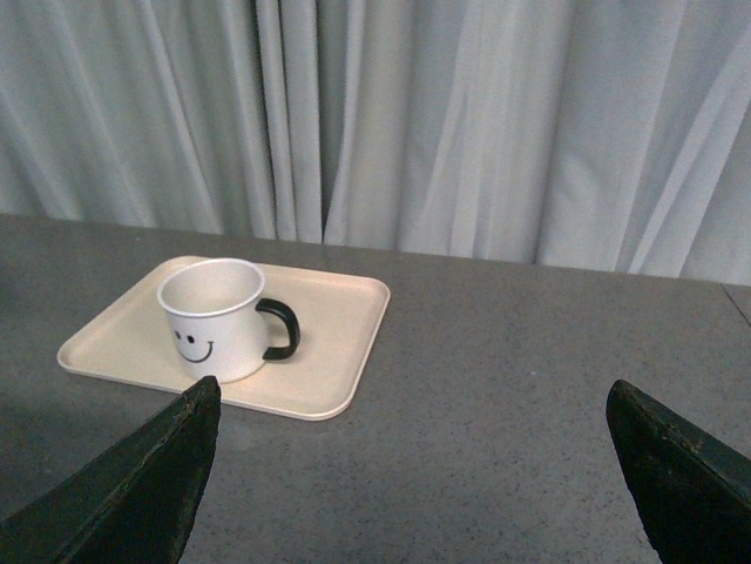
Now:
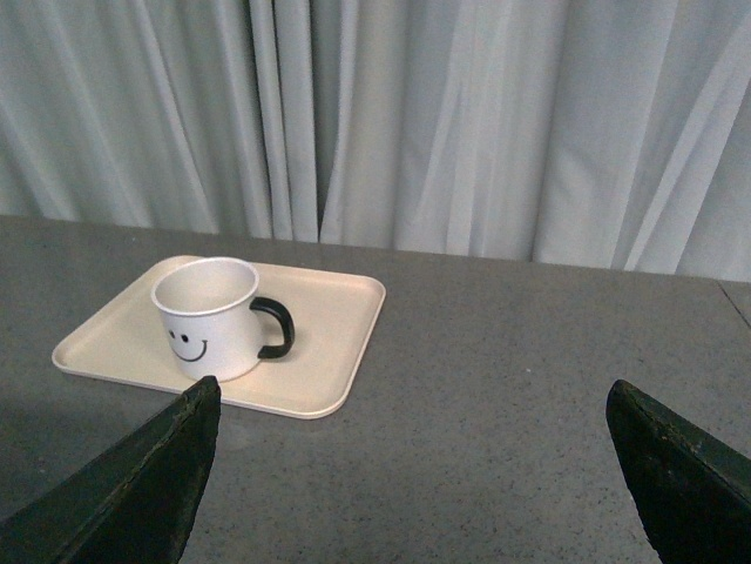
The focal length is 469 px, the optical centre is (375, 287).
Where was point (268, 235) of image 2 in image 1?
[272, 236]
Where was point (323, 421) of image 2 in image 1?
[328, 422]
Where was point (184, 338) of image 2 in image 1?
[190, 339]
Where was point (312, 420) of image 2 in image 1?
[317, 421]
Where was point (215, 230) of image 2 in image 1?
[219, 231]
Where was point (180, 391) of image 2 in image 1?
[181, 391]
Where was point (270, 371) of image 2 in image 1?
[275, 373]
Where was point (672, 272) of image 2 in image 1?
[677, 275]
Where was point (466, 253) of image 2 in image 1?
[470, 255]
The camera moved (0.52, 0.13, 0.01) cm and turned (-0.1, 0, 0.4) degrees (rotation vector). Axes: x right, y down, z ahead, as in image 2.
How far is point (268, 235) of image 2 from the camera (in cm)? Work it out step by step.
In image 1: (272, 236)
Lens distortion: small
Corrected for the turn = (272, 236) rotated by (0.1, 0, -0.4) degrees = (272, 236)
Shift in x = 272 − 268 = 4 px, too small to triangulate
Depth ≈ 71.8 cm
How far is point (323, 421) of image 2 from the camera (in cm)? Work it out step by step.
In image 1: (328, 422)
Lens distortion: small
Corrected for the turn = (328, 422) rotated by (0.1, 0, -0.4) degrees = (329, 421)
Shift in x = 329 − 323 = 6 px, too small to triangulate
Depth ≈ 40.6 cm
